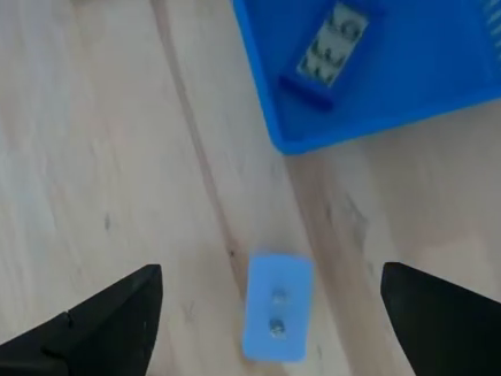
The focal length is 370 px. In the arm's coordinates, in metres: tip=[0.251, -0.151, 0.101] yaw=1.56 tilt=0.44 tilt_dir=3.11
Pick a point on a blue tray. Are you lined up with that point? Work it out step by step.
Blue tray: pixel (406, 93)
Where the gripper would land: (259, 266)
Gap right in the picture ≈ 0.087 m
Gap up in the picture ≈ 0.094 m
Picture right, in the arm's axes = (cos(yaw), sin(yaw)) = (cos(1.56), sin(1.56)) = (0.011, 1.000)
Picture up, in the arm's axes = (-sin(yaw), cos(yaw)) = (-1.000, 0.011)
Move = gap right × picture right + gap up × picture up = 0.087 × (0.011, 1.000) + 0.094 × (-1.000, 0.011) = (-0.093, 0.088) m
Goal = tip + move = (0.251, -0.151) + (-0.093, 0.088) = (0.158, -0.063) m
Length of the move = √((-0.093)² + 0.088²) = 0.128 m
Lined up (within 0.02 m)? 0.128 ≥ 0.02, so no
